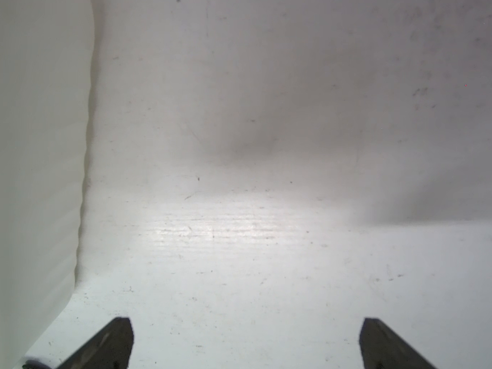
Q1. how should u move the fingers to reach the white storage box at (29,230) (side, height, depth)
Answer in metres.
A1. Looks like 0.097 m left, 0.025 m up and 0.028 m forward.

